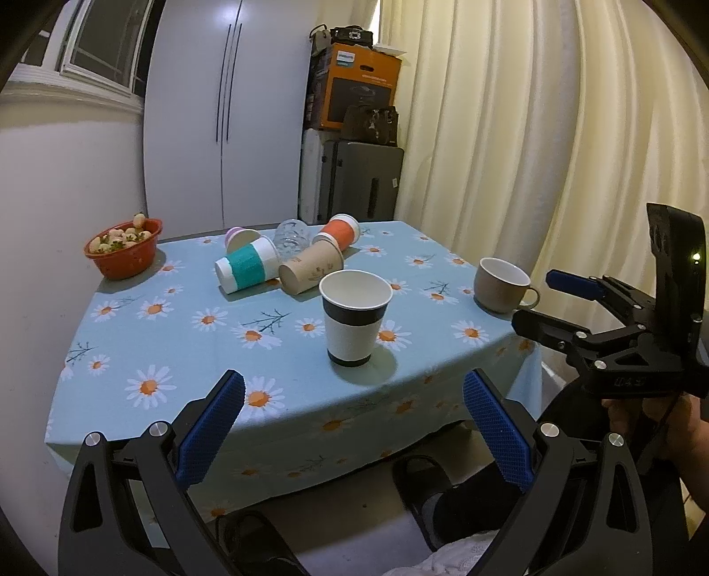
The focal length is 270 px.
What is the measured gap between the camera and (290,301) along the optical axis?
0.403 meters

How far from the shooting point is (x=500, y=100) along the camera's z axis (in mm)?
763

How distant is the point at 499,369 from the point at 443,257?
29.4 centimetres

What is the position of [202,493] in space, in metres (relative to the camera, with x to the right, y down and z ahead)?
(-0.199, 0.256, 0.245)

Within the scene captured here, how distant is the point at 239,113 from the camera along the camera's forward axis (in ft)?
4.022

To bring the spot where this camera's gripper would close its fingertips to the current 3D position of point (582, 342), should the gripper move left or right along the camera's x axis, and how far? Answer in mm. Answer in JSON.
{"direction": "right", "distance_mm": 127}

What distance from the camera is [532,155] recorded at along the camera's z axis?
70.8 centimetres

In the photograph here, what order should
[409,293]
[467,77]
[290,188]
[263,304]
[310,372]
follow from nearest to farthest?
1. [310,372]
2. [263,304]
3. [409,293]
4. [467,77]
5. [290,188]

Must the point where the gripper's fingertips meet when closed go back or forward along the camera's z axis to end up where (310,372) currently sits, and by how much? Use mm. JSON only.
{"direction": "forward", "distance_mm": 162}

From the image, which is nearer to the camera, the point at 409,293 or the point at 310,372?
the point at 310,372

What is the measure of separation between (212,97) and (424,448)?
6.196 feet

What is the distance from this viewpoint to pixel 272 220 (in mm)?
1717

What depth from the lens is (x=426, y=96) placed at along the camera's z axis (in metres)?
1.074

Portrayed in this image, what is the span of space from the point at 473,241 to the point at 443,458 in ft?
2.896

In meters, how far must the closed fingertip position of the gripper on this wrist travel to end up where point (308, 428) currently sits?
0.178

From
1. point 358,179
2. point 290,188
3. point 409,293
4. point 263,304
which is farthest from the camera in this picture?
point 290,188

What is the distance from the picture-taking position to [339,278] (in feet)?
0.982

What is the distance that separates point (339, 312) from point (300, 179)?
163.5cm

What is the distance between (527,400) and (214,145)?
1.797 m

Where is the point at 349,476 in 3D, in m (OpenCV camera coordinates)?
(-0.016, 0.424, 0.545)

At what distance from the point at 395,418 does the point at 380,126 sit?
1355mm

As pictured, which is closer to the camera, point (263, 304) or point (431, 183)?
point (263, 304)

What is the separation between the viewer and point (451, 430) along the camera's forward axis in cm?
67.9

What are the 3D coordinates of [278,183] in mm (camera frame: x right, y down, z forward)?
(-496, -718, 1589)

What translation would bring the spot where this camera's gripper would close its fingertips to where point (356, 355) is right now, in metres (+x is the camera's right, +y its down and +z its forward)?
(0.000, 0.030, 0.164)

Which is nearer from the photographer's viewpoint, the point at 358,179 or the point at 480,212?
the point at 480,212

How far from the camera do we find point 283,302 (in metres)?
0.396
